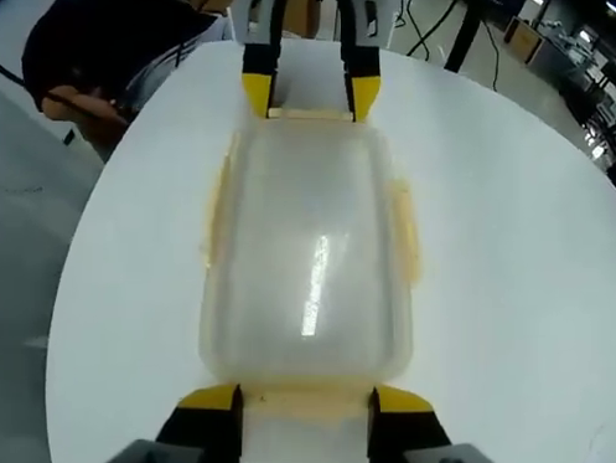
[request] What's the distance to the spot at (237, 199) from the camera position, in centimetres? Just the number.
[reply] 14.4
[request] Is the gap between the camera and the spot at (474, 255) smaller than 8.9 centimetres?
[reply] no
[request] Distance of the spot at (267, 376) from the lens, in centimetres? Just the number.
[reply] 10.7
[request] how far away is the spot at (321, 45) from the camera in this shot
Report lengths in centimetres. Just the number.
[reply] 27.2
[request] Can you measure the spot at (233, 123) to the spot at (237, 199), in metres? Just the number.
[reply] 0.097
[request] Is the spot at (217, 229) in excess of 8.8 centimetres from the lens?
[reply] yes
